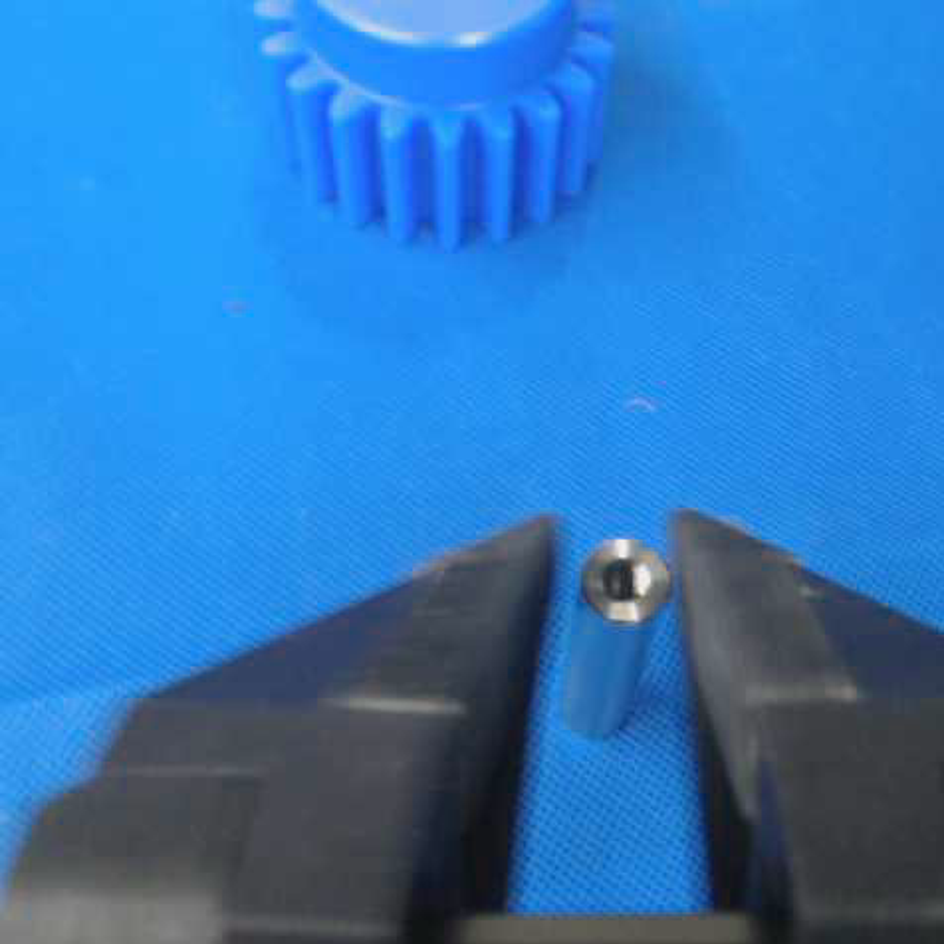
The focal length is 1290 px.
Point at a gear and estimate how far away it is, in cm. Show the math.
Location: (447, 118)
Edge pixels: (286, 123), (601, 123)
Size in pixels = 601 − 286 = 315 px
Real size ≈ 5.8 cm
Depth = focal length × real size / size in pixels = 1290 × 5.8 / 315 = 23.8 cm
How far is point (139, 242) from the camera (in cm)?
23.6
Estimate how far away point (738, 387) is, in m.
0.239
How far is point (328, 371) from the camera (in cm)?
22.9
